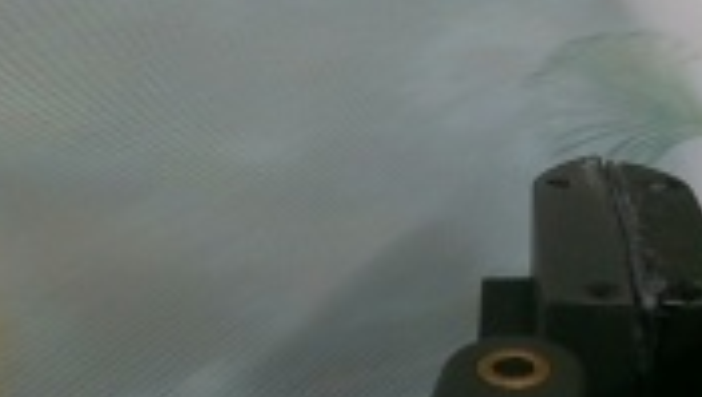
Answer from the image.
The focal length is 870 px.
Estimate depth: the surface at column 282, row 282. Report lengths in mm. 117
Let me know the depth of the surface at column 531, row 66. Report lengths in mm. 157
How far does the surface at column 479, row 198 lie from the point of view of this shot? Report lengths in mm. 134
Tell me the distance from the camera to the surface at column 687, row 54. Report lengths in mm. 170
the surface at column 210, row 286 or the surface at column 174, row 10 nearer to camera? surface at column 210, row 286
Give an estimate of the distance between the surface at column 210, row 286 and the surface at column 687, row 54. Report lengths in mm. 110
